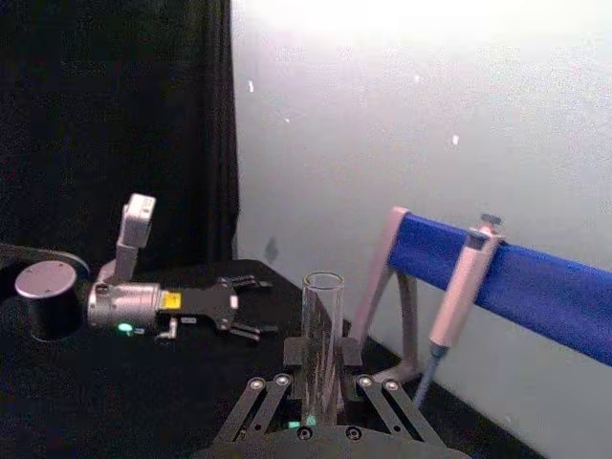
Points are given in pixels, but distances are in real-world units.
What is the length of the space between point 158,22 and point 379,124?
687 millimetres

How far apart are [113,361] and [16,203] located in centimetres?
57.2

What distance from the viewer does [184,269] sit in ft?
3.110

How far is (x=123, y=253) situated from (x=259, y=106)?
0.652m

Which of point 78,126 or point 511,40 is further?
point 78,126

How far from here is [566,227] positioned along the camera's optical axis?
416 millimetres

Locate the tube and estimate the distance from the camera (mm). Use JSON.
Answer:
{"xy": [322, 335], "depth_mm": 145}

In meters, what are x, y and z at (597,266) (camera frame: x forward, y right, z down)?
(0.396, 0.312, 0.039)

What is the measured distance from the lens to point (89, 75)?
0.903 meters

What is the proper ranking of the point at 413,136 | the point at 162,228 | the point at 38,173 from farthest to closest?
the point at 162,228 → the point at 38,173 → the point at 413,136

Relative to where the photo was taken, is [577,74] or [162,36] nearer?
[577,74]

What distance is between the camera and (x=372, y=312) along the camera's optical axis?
19.25 inches

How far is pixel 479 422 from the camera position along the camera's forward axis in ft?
1.642

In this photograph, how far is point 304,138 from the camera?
31.92 inches

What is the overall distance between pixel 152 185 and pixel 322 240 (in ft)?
1.782

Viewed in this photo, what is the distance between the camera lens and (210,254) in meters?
1.147

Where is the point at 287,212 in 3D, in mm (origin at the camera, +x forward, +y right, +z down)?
(901, -39, -41)

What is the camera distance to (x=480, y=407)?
1.718ft
